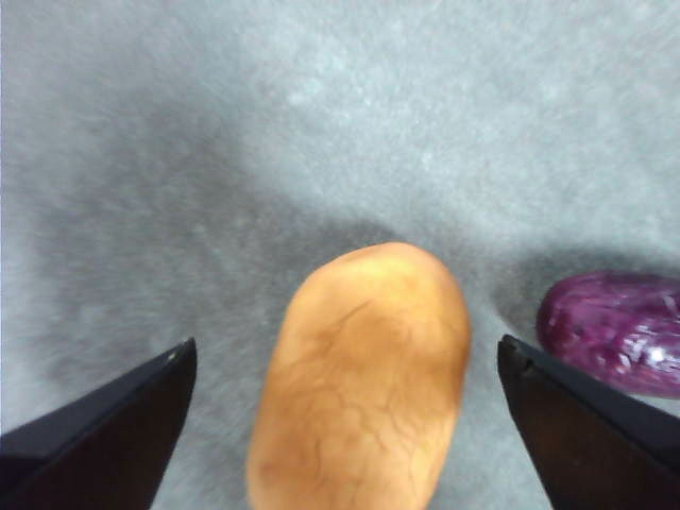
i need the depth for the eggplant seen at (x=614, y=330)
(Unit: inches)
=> 5.7 inches
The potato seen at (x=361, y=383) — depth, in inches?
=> 4.9 inches
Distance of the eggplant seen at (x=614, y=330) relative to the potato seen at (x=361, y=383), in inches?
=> 3.1 inches
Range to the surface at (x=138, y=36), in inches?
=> 8.1 inches
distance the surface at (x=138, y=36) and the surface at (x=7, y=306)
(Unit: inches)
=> 4.8 inches
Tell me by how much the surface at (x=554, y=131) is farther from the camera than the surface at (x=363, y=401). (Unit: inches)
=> 2.6 inches
